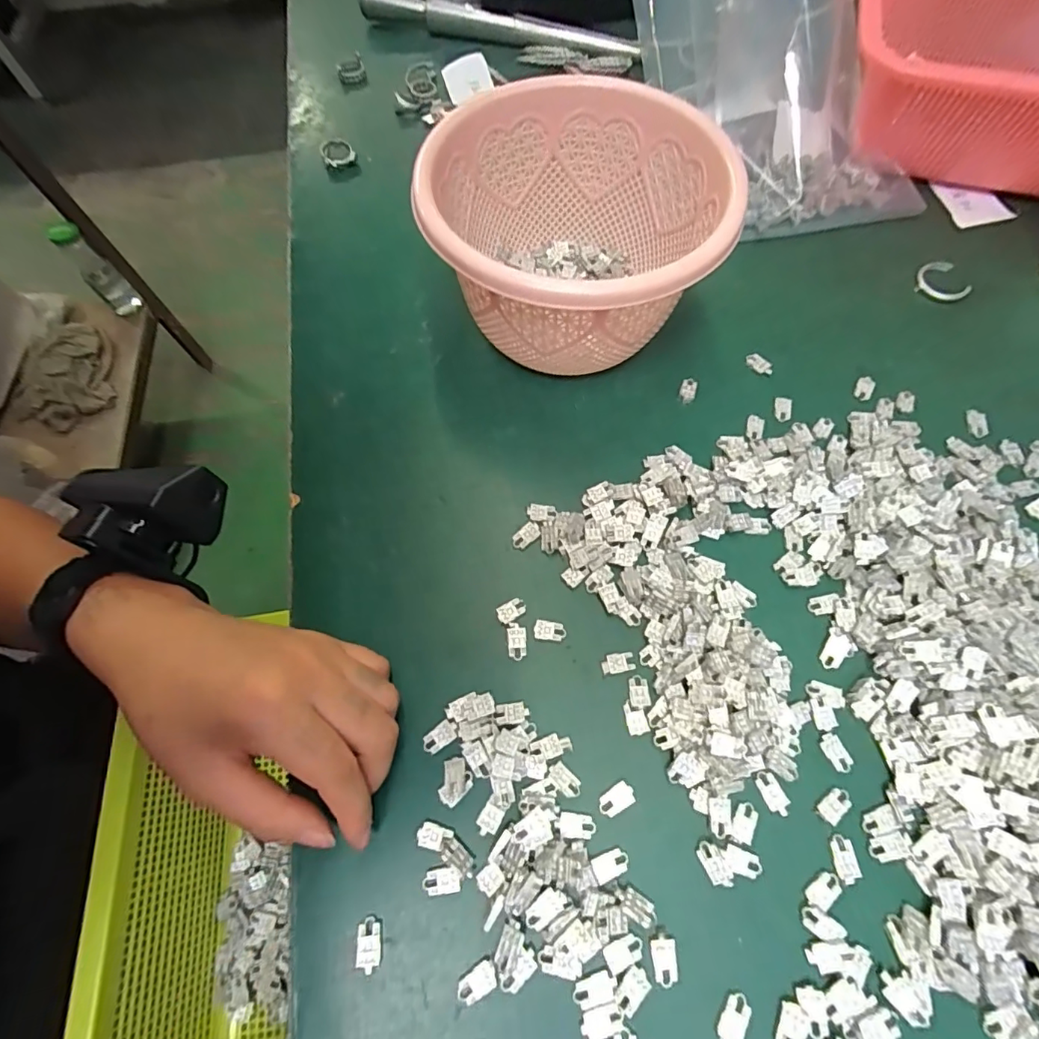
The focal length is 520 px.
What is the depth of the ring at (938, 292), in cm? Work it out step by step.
Opposite edges: (914, 286), (971, 286)
True size ≈ 3.5 cm
Size in pixels = 971 − 914 = 57 px
Distance from the camera = focal length × true size ÷ size in pixels = 520 × 3.5 ÷ 57 = 31.9 cm
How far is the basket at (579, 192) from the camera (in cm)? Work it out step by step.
Opposite edges: (410, 203), (747, 203)
True size ≈ 17.7 cm
Size in pixels = 747 − 410 = 337 px
Distance from the camera = focal length × true size ÷ size in pixels = 520 × 17.7 ÷ 337 = 27.3 cm
